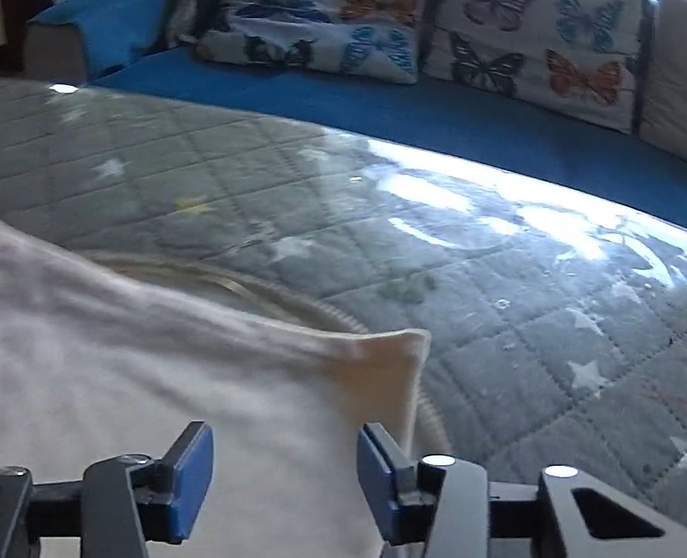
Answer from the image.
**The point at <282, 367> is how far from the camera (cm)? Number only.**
25.7

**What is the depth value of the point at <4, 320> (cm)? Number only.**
25.7

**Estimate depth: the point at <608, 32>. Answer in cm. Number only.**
131.9

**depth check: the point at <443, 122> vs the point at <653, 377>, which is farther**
point at <443, 122>

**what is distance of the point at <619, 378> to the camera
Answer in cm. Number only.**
27.3

